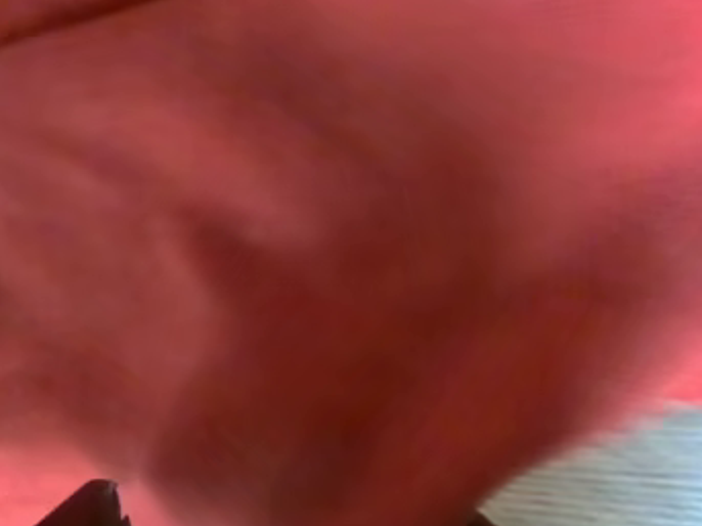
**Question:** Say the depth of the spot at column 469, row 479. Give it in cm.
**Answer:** 11.8

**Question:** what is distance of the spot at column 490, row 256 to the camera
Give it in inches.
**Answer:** 4.3

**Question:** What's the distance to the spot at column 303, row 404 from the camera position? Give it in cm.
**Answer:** 12.2

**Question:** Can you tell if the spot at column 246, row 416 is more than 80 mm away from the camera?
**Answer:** yes

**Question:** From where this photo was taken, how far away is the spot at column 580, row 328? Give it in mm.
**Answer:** 107

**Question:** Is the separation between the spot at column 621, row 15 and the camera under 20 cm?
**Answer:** yes

